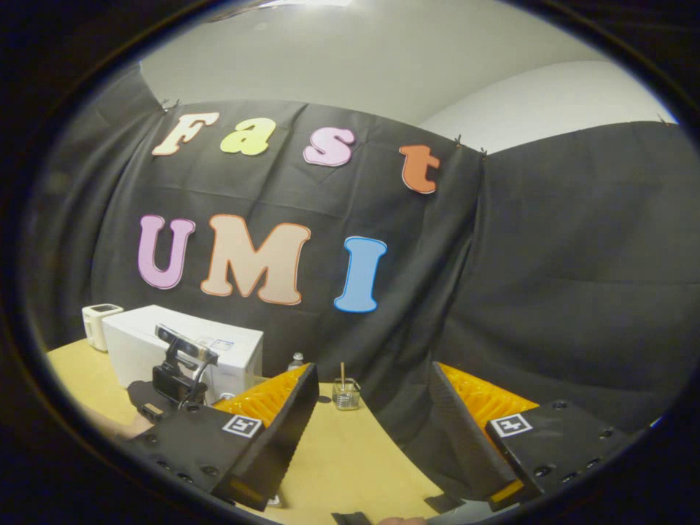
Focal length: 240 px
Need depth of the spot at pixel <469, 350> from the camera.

0.735 metres.

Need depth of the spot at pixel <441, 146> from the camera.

0.934 metres.

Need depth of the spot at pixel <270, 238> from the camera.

0.766 metres.

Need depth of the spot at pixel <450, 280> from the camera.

0.892 metres.

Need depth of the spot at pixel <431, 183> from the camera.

0.903 metres.

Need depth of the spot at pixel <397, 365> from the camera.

0.879 metres.

